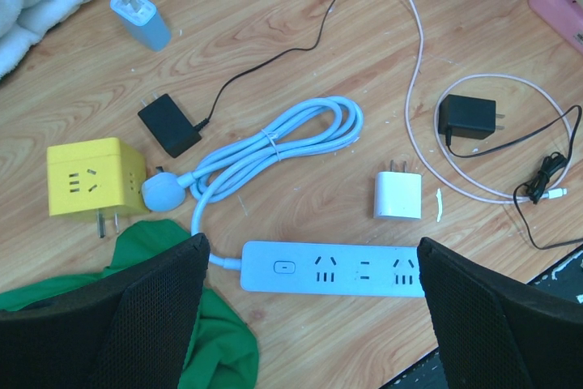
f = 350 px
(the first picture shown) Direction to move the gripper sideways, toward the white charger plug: right.
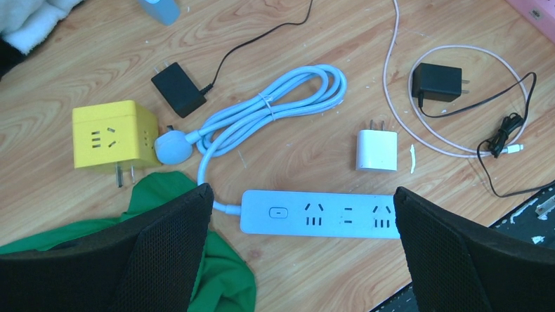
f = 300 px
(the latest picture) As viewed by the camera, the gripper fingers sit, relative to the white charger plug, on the left.
